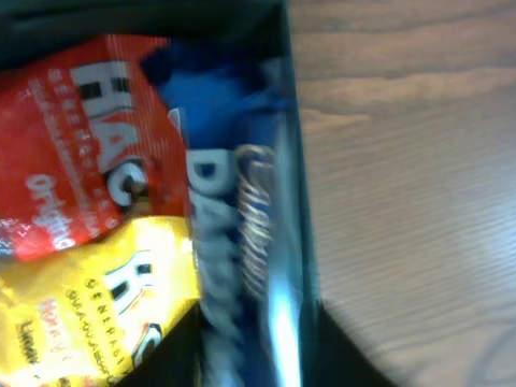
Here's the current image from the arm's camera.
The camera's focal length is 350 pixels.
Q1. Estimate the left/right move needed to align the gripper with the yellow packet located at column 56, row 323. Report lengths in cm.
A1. 6.7 centimeters left.

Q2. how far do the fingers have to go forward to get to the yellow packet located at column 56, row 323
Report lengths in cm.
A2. Approx. 1.6 centimeters.

